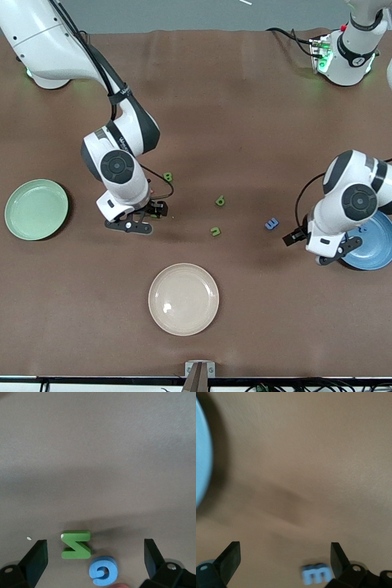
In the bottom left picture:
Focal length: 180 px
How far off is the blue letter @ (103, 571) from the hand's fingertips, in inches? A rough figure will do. About 2 in straight-line.
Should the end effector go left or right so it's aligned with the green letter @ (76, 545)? Left, that's it.
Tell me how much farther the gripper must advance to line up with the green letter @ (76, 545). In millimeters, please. About 24 mm.
